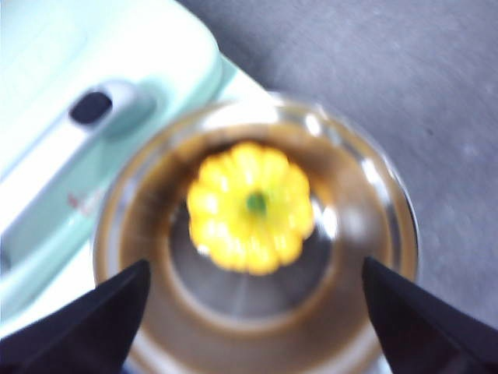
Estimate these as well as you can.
Along the gripper's pointing direction, the yellow pumpkin at column 251, row 206 lies ahead of the fingertips by 7.8 cm.
I need to move sideways to line up with the yellow pumpkin at column 251, row 206, and the move is 0.3 cm left.
